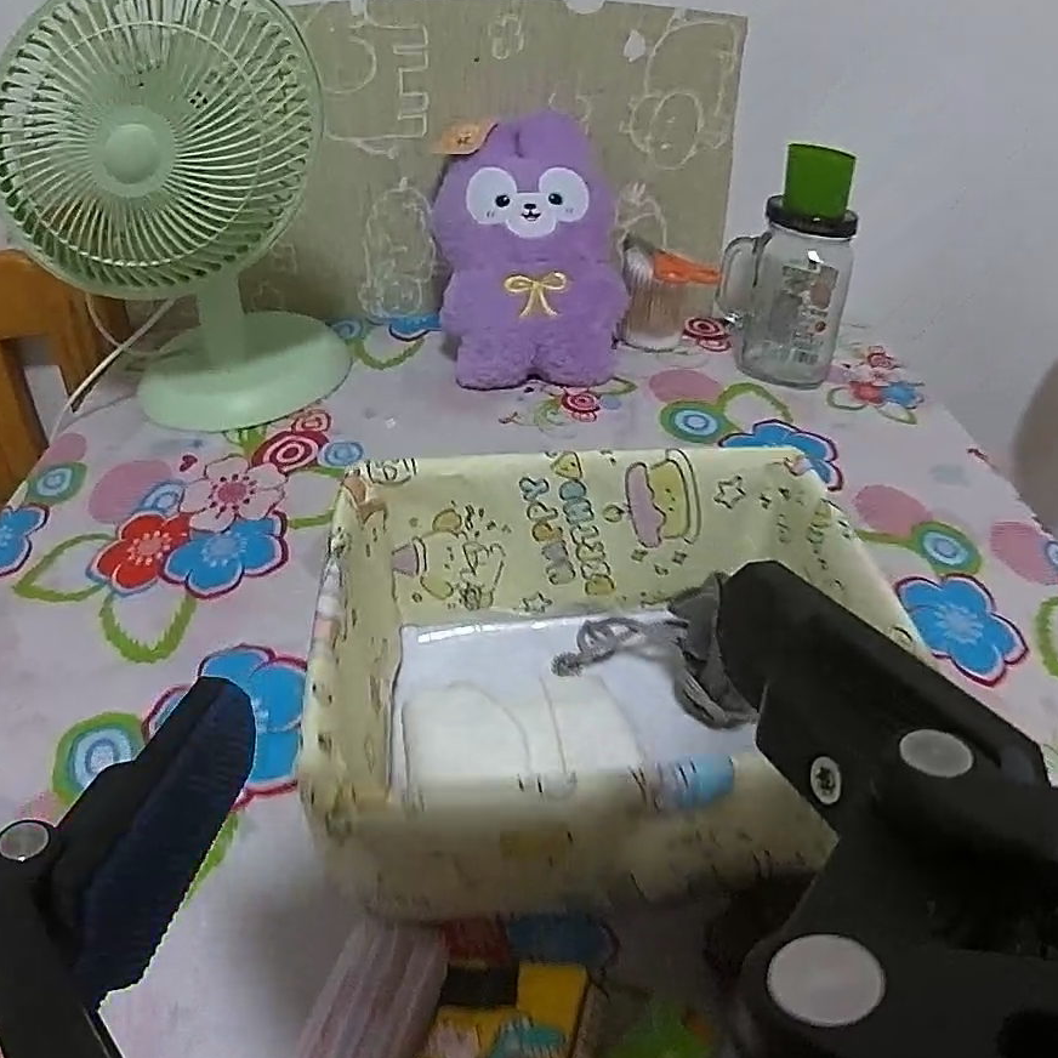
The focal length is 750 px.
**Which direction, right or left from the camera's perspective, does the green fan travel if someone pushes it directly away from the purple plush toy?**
Left

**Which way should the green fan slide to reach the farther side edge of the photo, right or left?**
Right

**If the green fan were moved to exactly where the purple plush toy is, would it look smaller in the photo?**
Yes

